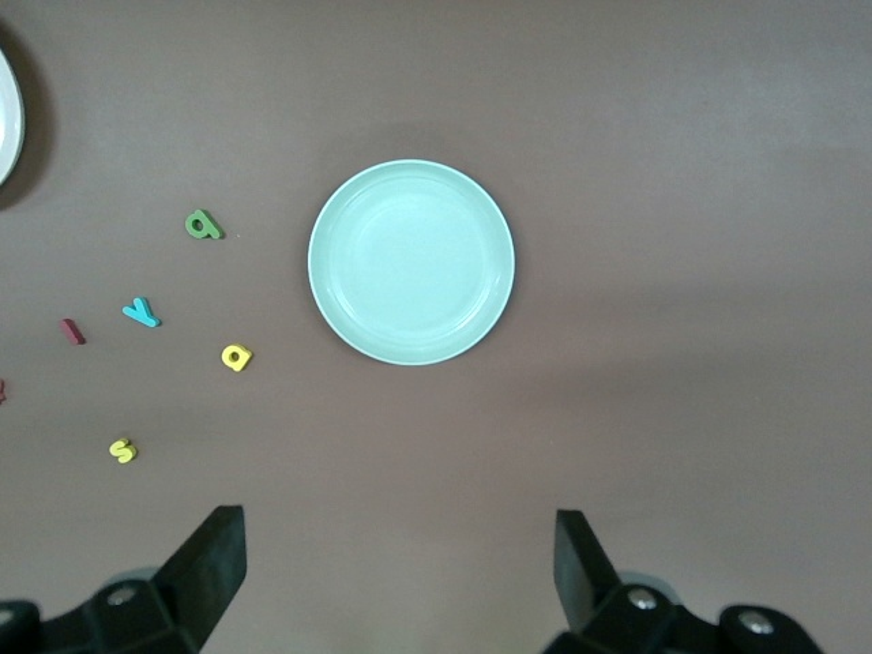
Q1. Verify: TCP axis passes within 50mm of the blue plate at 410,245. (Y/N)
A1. N

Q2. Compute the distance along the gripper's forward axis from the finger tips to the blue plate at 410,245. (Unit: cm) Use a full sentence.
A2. In the pointing direction, the distance still to close between the jaws and the blue plate at 410,245 is 37.3cm.

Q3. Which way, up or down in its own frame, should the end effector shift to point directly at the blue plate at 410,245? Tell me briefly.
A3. Move the gripper up.

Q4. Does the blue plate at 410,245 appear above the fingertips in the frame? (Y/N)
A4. Y.

